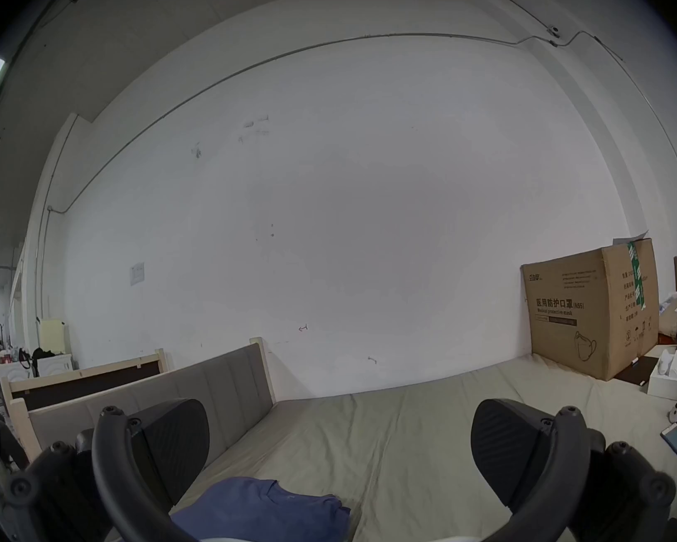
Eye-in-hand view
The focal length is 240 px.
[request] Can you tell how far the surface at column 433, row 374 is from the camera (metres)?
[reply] 1.079 m
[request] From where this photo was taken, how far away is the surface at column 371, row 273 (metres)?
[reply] 1.197 m
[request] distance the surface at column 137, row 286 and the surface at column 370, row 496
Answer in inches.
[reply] 80.6 in
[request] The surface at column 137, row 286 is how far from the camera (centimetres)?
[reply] 144.9 cm
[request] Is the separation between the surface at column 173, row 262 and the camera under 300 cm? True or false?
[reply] true
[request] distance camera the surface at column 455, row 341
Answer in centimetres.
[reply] 108.4 cm
